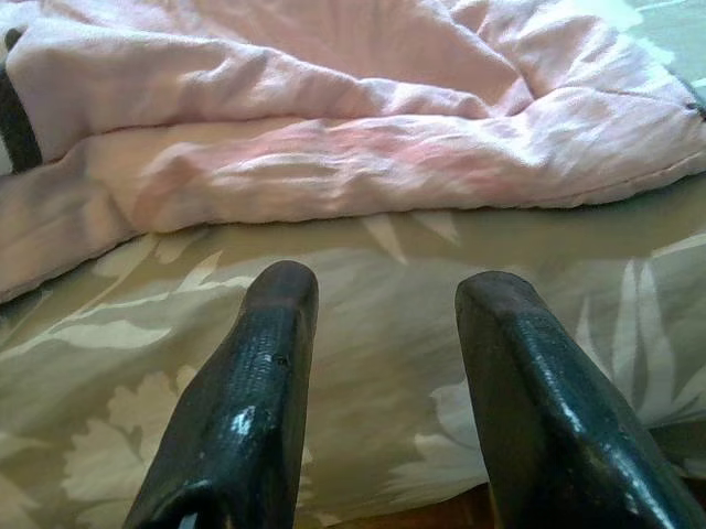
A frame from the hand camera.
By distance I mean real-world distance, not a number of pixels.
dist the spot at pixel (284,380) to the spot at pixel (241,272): 5in
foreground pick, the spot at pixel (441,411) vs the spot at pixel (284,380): the spot at pixel (284,380)
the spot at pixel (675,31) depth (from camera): 8in
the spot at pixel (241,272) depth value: 7in
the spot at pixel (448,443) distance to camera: 7in
